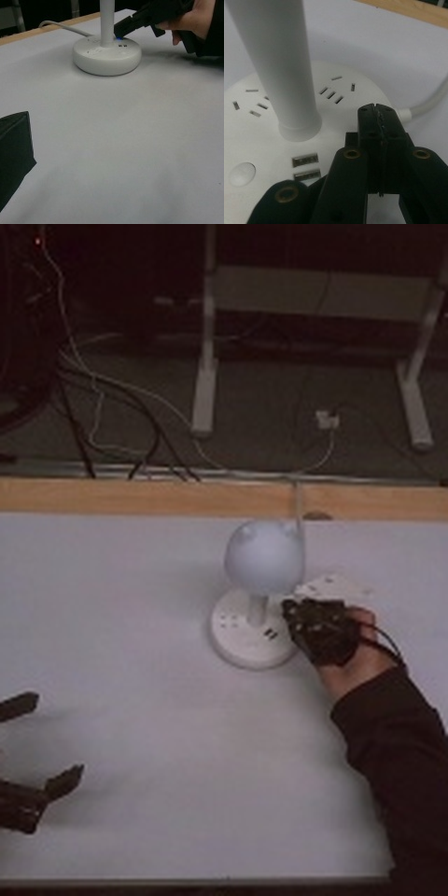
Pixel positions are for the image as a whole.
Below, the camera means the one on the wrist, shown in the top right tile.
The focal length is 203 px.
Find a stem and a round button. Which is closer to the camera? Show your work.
Stem: pixel (278, 60), depth ≈ 7.0 cm
Round button: pixel (242, 173), depth ≈ 9.8 cm
Depths: 7.0 < 9.8
Closer: stem
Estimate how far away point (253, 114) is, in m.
0.118
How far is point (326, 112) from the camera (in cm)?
12.1
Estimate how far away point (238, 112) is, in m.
0.119
